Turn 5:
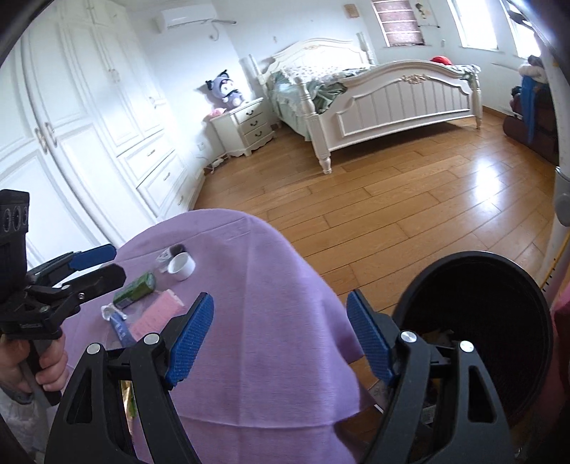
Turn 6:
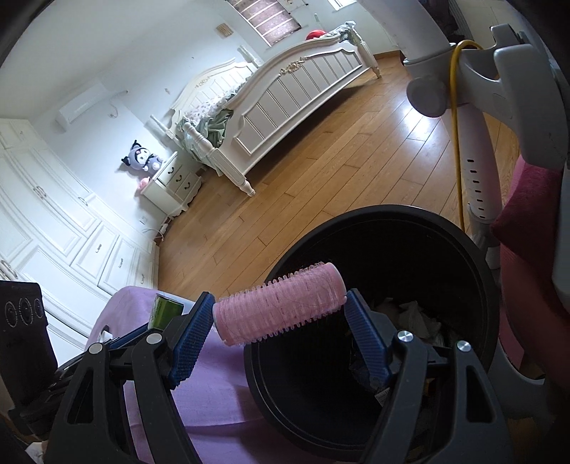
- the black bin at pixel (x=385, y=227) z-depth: 245 mm.
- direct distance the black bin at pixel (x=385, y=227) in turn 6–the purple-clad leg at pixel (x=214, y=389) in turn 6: 281 mm.
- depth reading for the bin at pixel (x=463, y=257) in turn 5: 236 mm.
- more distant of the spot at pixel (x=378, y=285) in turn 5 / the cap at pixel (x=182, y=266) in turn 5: The spot at pixel (x=378, y=285) in turn 5.
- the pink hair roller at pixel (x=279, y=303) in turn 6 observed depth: 110 mm.
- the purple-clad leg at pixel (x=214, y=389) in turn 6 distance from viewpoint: 203 mm.
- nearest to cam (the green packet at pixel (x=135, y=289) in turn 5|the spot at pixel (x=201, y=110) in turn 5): The green packet at pixel (x=135, y=289) in turn 5.
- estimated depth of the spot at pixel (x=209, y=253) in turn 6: 1447 mm.
